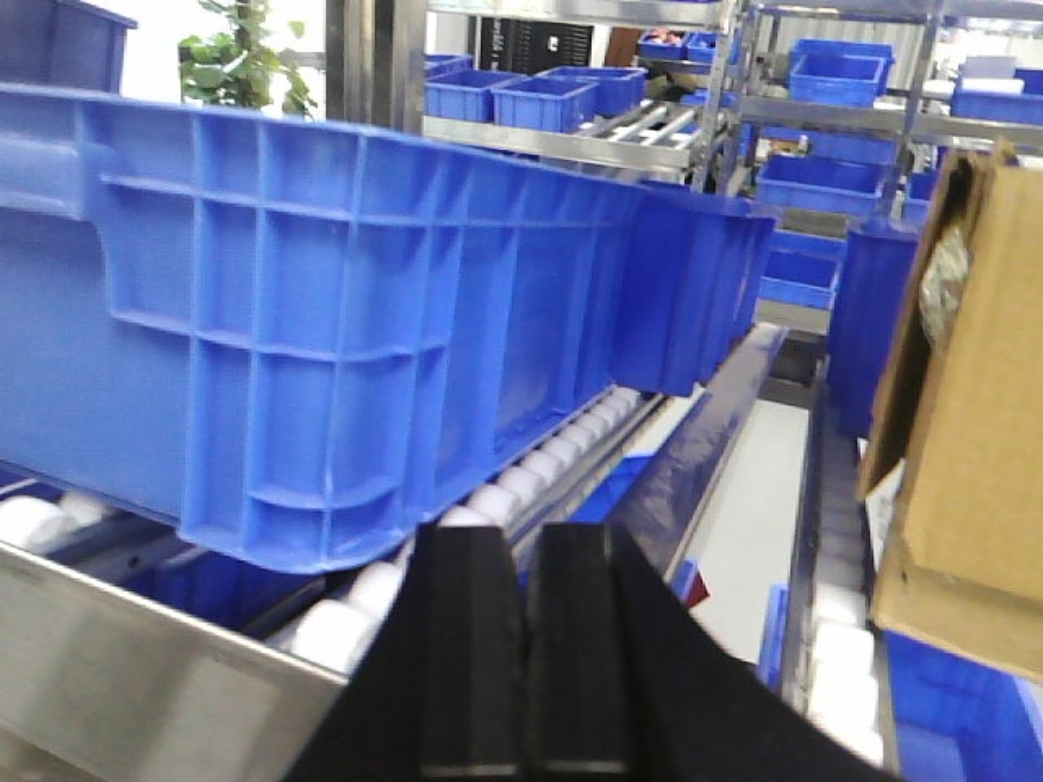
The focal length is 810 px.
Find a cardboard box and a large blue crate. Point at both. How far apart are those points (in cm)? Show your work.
Cardboard box: at (962, 424), depth ~ 31.8 cm
Large blue crate: at (328, 311), depth ~ 29.2 cm
Gap in the image plane ~ 24.4 cm
Depth gap = 31.8 - 29.2 = 2.6 cm
Straight-line distance = sqrt(gap in the image plane**2 + depth gap**2) = sqrt(24.4**2 + 2.6**2) = 24.5 cm
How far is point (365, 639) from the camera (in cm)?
29.7
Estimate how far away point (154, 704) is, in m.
0.242
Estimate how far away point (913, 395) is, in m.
0.365
